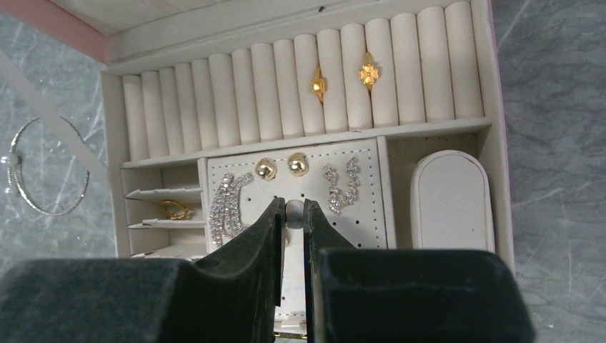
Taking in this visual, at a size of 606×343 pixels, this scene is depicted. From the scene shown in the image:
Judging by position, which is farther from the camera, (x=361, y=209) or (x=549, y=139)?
(x=549, y=139)

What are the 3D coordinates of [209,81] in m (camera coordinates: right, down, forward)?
(-0.062, -0.056, 0.195)

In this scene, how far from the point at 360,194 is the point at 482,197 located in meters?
0.056

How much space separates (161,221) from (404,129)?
158mm

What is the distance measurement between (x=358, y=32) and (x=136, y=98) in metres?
0.150

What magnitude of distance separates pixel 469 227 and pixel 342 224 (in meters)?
0.060

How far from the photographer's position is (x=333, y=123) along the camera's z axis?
0.171m

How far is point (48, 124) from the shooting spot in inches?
6.53

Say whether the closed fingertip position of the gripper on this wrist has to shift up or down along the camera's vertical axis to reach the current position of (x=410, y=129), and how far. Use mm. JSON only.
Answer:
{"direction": "up", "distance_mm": 39}

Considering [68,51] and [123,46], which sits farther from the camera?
[68,51]

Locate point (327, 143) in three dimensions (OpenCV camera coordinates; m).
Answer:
(0.010, -0.015, 0.169)

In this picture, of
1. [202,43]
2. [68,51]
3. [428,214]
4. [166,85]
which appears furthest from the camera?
[68,51]

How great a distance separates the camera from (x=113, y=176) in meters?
0.199

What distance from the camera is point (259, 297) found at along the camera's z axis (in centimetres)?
7.5

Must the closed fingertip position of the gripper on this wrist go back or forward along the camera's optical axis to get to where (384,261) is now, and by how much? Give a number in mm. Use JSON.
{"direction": "back", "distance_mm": 116}

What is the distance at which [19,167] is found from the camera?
345mm

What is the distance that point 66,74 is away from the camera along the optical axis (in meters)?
0.320

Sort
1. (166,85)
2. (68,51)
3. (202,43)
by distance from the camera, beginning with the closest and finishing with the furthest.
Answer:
(202,43) < (166,85) < (68,51)

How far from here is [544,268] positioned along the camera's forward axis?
204 millimetres

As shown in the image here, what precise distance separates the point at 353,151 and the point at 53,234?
35.5cm

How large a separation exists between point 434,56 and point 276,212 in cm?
11.1

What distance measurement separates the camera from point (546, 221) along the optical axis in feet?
0.665

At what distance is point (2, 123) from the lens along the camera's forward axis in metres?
0.350

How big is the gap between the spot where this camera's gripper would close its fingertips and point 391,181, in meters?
0.051

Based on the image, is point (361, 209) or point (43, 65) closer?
point (361, 209)

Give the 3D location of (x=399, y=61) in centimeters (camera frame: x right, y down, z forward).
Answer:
(4.7, -5.7, 16.0)

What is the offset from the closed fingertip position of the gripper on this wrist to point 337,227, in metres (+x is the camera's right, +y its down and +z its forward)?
(0.021, 0.012, 0.016)
